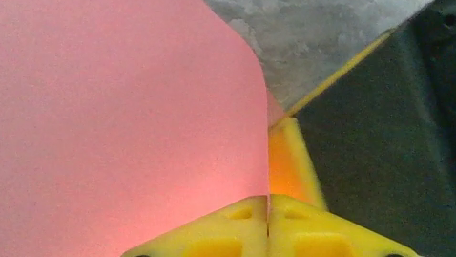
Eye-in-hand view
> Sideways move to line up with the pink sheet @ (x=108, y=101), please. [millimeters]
48 mm to the left
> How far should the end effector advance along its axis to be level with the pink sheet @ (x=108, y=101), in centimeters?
2.9 cm
